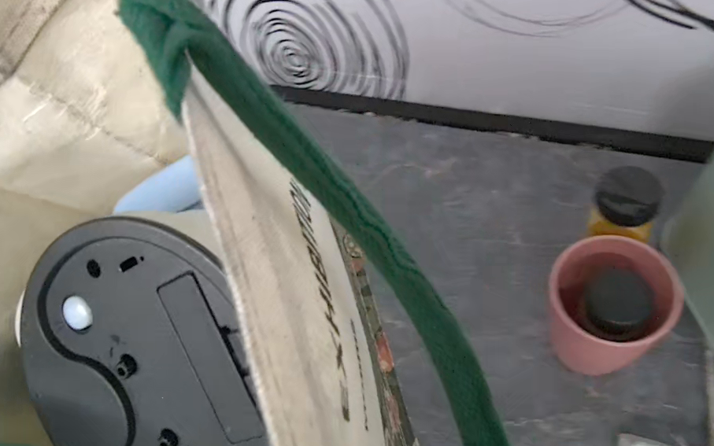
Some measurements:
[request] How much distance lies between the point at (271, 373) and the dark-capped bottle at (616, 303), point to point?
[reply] 33.6 cm
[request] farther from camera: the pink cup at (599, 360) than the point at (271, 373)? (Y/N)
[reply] Y
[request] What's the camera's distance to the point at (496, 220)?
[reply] 53.6 cm
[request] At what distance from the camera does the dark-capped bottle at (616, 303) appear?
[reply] 36.5 cm
